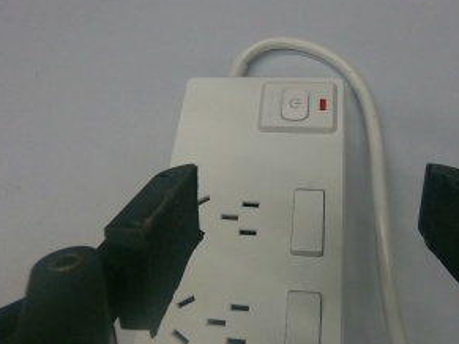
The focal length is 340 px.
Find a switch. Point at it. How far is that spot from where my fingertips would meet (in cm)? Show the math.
Where the fingertips would meet: at (305, 185), depth: about 11.2 cm
Switch: at (308, 198), depth: about 15.5 cm
Forward = object depth - fingertip depth = 15.5 - 11.2 = 4.3 cm
Right of the fingertips: about 0.5 cm
Down from the fingertips: about 0.8 cm
Straight-line distance = sqrt(forward^2 + right^2 + down^2) = sqrt(4.3^2 + 0.5^2 + 0.8^2) = 4.4 cm
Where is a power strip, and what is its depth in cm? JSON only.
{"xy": [257, 303], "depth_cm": 14.2}
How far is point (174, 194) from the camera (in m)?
0.080
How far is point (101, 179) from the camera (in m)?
0.198
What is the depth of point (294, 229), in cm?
15.0
